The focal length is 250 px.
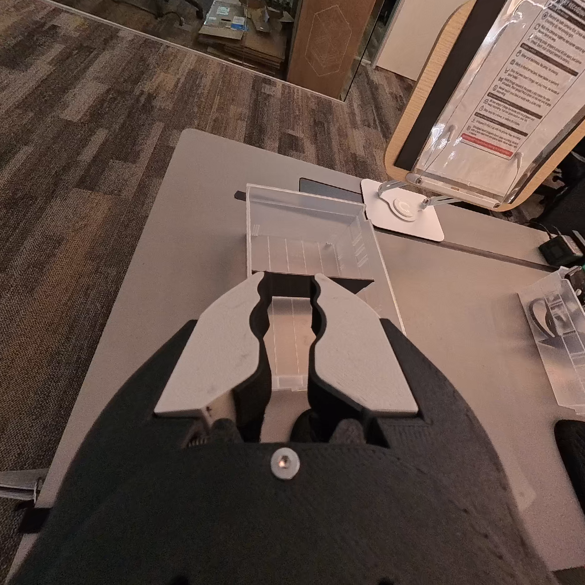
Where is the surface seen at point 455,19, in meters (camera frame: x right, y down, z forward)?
(0.221, -0.370, 0.332)

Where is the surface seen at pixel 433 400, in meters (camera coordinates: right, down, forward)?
(0.038, 0.029, 0.066)

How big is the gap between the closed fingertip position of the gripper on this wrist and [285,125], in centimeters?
226.7

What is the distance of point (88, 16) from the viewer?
1.919 m

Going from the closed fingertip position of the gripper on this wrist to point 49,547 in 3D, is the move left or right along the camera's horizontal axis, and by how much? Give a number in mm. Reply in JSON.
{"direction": "left", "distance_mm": 41}

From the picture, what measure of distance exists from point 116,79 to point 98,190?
105.0 centimetres

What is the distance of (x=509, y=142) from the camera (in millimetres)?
437

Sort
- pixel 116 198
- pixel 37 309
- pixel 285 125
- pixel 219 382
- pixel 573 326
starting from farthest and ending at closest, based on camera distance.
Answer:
1. pixel 285 125
2. pixel 116 198
3. pixel 37 309
4. pixel 573 326
5. pixel 219 382

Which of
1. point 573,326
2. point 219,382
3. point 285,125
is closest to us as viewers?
point 219,382

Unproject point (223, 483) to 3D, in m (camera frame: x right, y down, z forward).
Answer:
(-0.013, 0.036, 0.047)

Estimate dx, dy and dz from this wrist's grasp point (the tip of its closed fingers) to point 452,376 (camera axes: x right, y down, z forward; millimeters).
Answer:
(292, 161, 303)

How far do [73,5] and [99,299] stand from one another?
8.677 feet

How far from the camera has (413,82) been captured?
3.293 meters

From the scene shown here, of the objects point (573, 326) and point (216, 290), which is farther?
point (573, 326)

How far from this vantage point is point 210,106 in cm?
181.8

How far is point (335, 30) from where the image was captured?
1.986 metres

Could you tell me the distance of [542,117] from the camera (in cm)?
41.4

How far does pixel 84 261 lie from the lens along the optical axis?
1.053m

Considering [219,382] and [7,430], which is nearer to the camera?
[219,382]

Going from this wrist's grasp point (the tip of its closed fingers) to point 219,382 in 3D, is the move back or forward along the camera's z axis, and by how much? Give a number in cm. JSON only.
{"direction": "back", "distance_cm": 7.5}

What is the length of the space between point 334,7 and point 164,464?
2895 mm

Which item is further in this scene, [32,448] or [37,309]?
[37,309]

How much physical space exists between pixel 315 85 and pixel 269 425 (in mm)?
2933

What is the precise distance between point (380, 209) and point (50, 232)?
135.7 cm

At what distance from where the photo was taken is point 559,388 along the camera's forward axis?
19.55 inches

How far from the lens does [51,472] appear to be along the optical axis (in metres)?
0.252

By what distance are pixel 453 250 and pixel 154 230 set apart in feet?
2.222
